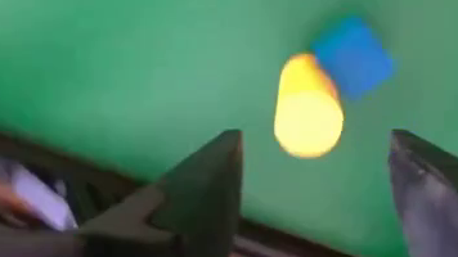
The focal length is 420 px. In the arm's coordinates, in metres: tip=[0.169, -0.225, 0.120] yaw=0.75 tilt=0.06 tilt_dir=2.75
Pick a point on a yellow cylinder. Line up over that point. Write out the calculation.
Yellow cylinder: at (309, 118)
Going straight down, the gripper lands at: (306, 43)
Offset right in the image ≈ 0.000 m
Offset up in the image ≈ -0.021 m
Image right, in the arm's axes = (cos(yaw), sin(yaw)) = (cos(0.75), sin(0.75)) = (0.732, 0.682)
Image up, in the arm's axes = (-sin(yaw), cos(yaw)) = (-0.682, 0.732)
Move = offset right × image right + offset up × image up = 0.000 × (0.732, 0.682) + (-0.021) × (-0.682, 0.732) = (0.014, -0.015) m
New position = tip + move = (0.169, -0.225) + (0.014, -0.015) = (0.183, -0.240) m
Distance to move = √(0.014² + (-0.015)²) = 0.021 m
Lined up before the move (within 0.02 m)? 0.021 ≥ 0.02, so no
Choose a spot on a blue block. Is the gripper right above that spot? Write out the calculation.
Blue block: at (354, 61)
Going straight down, the gripper lands at: (306, 43)
Offset right in the image ≈ 0.023 m
Offset up in the image ≈ -0.003 m
Image right, in the arm's axes = (cos(yaw), sin(yaw)) = (cos(0.75), sin(0.75)) = (0.732, 0.682)
Image up, in the arm's axes = (-sin(yaw), cos(yaw)) = (-0.682, 0.732)
Move = offset right × image right + offset up × image up = 0.023 × (0.732, 0.682) + (-0.003) × (-0.682, 0.732) = (0.019, 0.013) m
New position = tip + move = (0.169, -0.225) + (0.019, 0.013) = (0.188, -0.212) m
Distance to move = √(0.019² + 0.013²) = 0.023 m
Lined up (within 0.02 m)? 0.023 ≥ 0.02, so no
